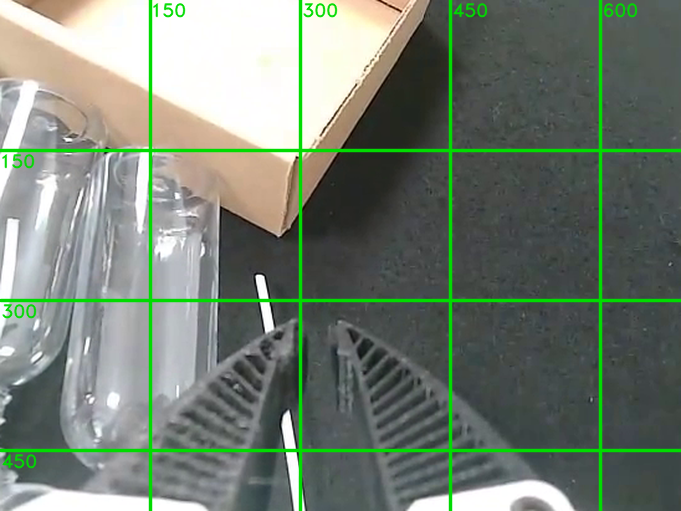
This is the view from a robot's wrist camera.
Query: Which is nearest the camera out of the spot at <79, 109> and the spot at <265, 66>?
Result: The spot at <79, 109>
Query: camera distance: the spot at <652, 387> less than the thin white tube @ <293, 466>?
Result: No
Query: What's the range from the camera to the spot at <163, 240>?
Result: 7.6 in
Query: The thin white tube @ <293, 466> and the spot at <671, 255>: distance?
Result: 7.6 in
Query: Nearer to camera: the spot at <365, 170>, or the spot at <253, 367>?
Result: The spot at <253, 367>
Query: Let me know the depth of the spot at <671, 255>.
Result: 9.9 in
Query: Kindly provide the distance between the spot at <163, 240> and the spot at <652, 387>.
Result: 7.8 in
